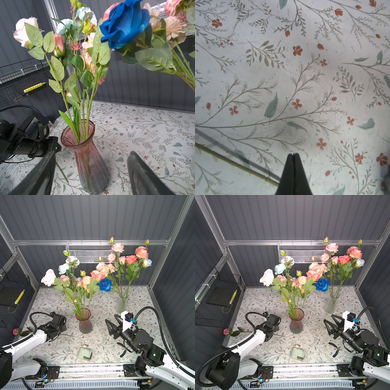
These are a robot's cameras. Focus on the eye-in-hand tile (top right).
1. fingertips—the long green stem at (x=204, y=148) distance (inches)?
4.7 in
